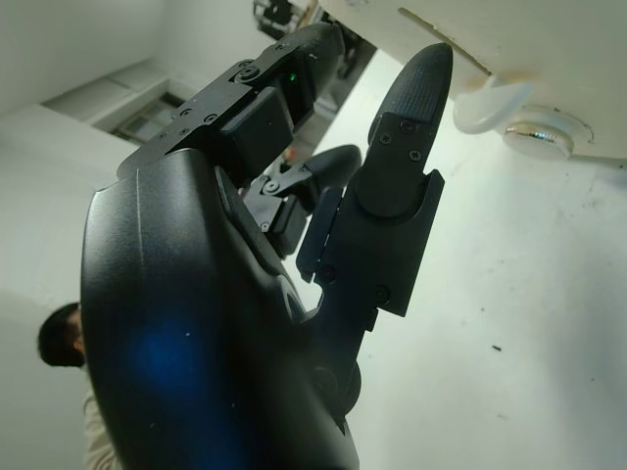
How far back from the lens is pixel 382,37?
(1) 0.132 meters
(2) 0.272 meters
1
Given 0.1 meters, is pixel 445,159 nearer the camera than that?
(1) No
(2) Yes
1
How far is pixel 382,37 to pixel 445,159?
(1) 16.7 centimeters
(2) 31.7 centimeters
1
